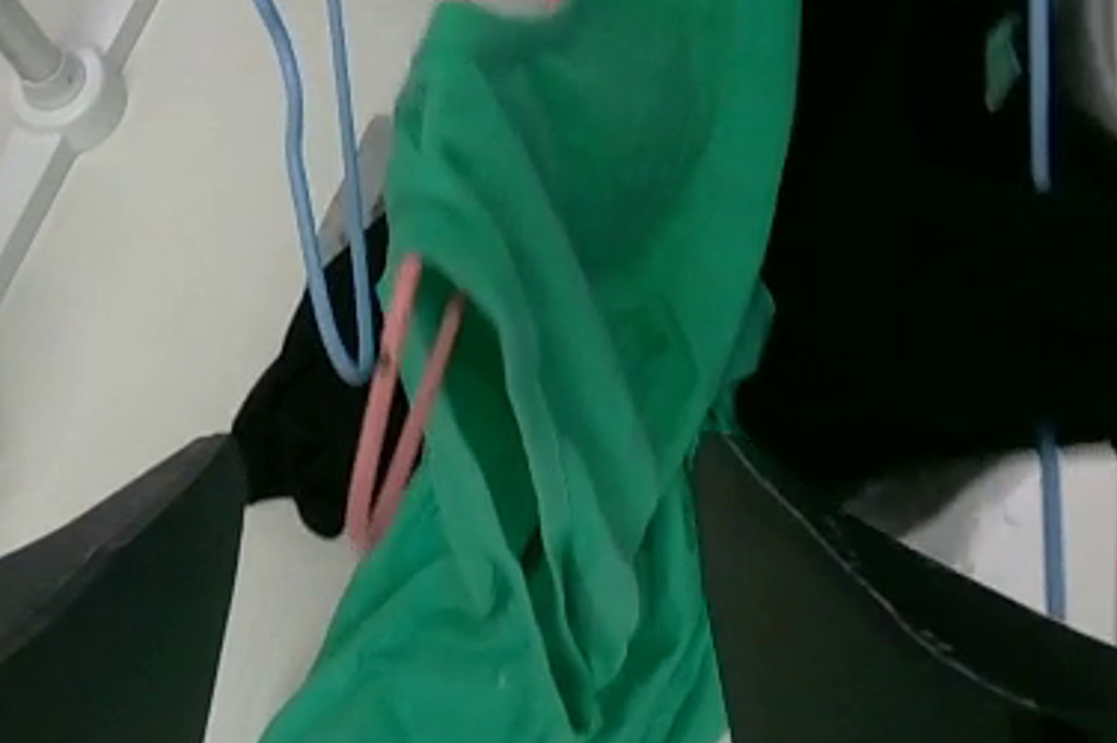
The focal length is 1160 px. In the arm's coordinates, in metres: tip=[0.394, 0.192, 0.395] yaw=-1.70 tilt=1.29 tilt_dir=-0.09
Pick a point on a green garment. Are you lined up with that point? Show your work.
Green garment: pixel (506, 696)
Spot straight below the gripper: (575, 699)
Offset right in the image: about -0.028 m
Offset up in the image: about 0.002 m
Image right, in the arm's axes = (cos(yaw), sin(yaw)) = (cos(-1.70), sin(-1.70)) = (-0.129, -0.992)
Image up, in the arm's axes = (-sin(yaw), cos(yaw)) = (0.992, -0.129)
Move = offset right * image right + offset up * image up = -0.028 * (-0.129, -0.992) + 0.002 * (0.992, -0.129) = (0.006, 0.028) m
New position = tip + move = (0.394, 0.192) + (0.006, 0.028) = (0.400, 0.220) m
Distance to move = sqrt(0.006^2 + 0.028^2) = 0.029 m
Lined up (within 0.02 m)? 0.029 >= 0.02, so no
